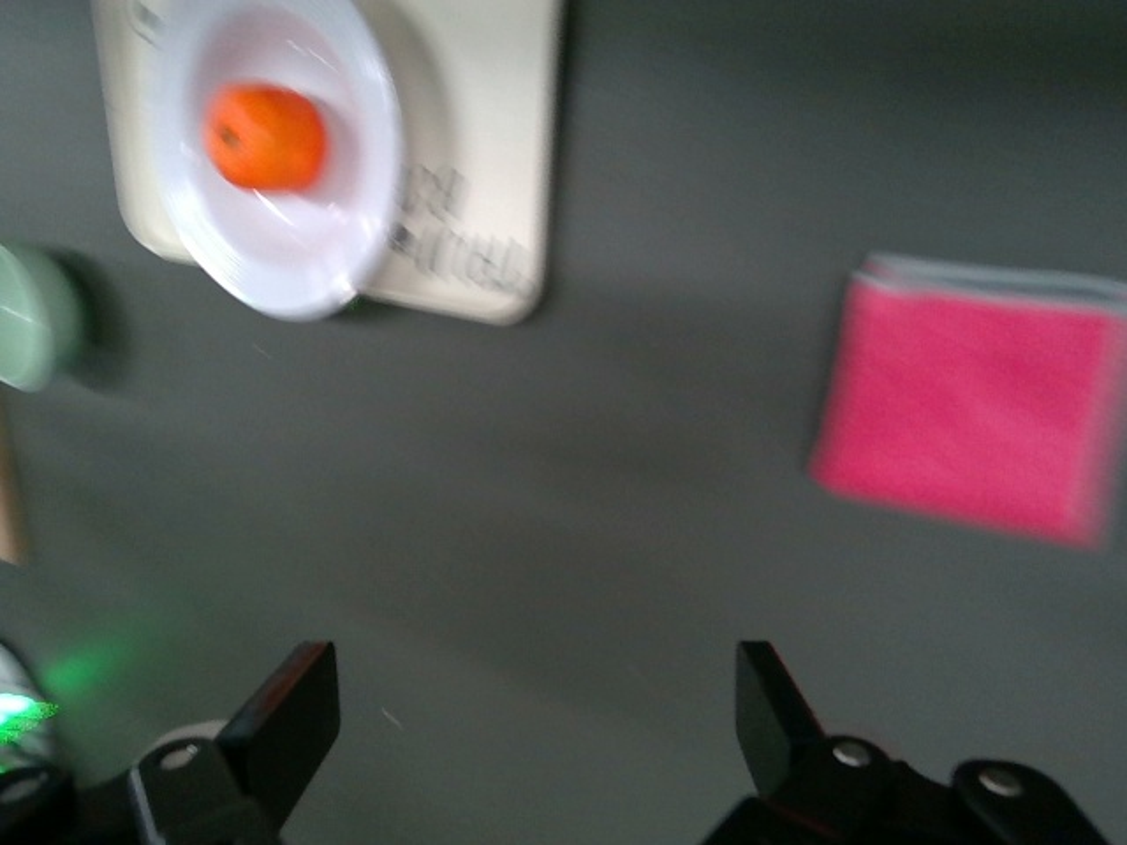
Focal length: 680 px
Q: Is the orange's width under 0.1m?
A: yes
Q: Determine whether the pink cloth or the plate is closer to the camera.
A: the pink cloth
